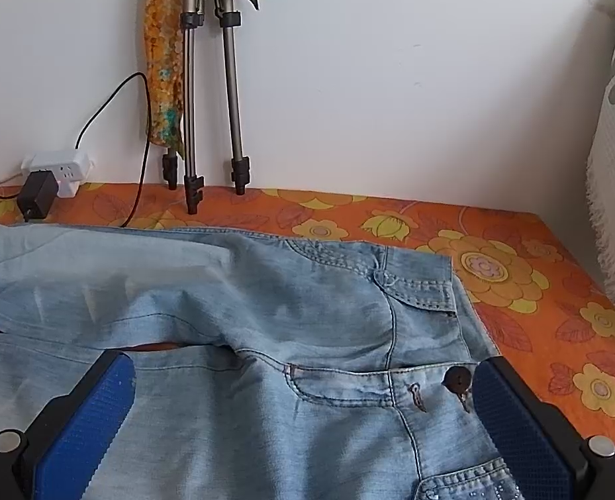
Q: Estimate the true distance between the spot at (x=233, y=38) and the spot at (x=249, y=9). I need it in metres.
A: 0.048
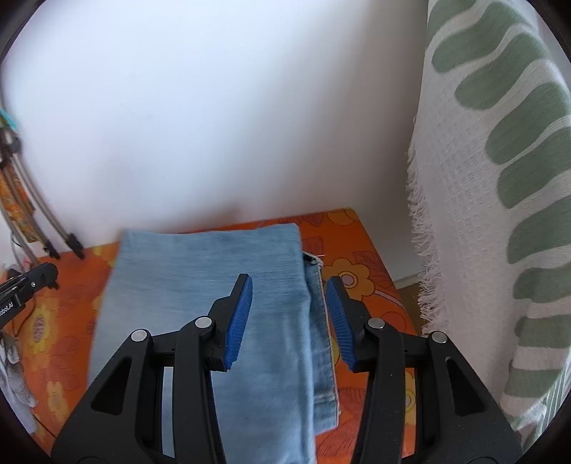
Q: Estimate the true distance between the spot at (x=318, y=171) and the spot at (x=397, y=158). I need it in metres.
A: 0.124
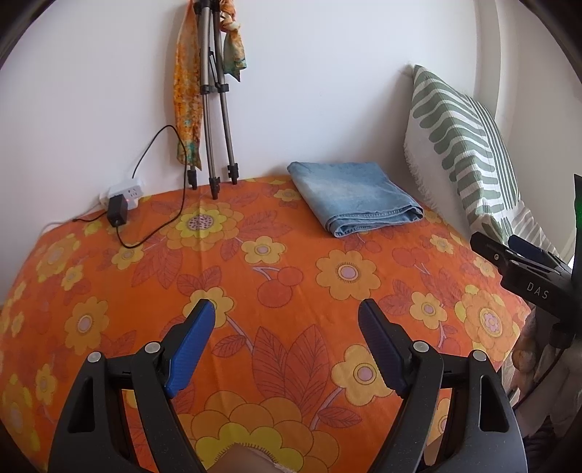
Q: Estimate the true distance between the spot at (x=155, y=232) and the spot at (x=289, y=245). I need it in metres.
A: 0.255
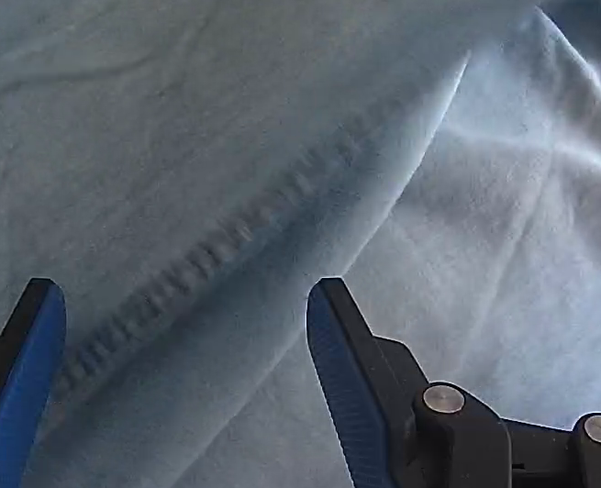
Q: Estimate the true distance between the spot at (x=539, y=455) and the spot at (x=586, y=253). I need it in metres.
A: 0.125
